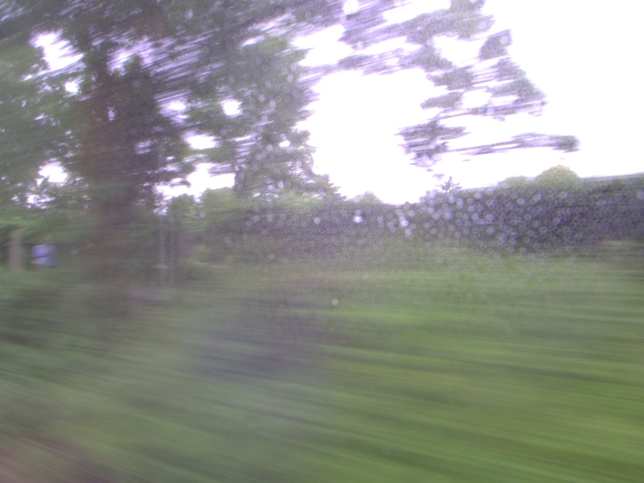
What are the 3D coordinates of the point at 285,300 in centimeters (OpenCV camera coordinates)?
(-21, 32, 257)

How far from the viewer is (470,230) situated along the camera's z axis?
10005mm

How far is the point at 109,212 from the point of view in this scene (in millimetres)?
4719

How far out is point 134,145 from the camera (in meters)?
4.37

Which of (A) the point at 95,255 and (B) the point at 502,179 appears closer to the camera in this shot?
(A) the point at 95,255

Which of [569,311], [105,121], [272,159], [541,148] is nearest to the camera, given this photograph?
[569,311]

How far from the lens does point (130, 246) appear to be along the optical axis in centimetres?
442

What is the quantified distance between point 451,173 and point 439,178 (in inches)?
17.3

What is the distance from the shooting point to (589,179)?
8.93m

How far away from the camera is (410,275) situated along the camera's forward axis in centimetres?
256

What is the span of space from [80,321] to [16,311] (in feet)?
2.01

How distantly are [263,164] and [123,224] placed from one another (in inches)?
535

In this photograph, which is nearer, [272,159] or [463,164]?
[463,164]

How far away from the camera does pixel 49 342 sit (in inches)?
170

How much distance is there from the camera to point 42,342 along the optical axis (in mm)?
4448

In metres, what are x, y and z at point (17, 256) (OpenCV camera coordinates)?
(-13.36, 0.66, 20.17)

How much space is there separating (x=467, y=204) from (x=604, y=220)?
2.57 metres

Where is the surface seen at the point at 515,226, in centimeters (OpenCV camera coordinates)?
(386, -27, 924)

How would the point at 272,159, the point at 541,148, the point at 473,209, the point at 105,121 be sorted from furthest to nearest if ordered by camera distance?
the point at 272,159 → the point at 541,148 → the point at 473,209 → the point at 105,121

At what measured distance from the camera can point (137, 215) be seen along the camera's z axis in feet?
15.9

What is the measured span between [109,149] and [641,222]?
8.80 m

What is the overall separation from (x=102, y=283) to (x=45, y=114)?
167 centimetres

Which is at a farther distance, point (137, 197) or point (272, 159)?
point (272, 159)
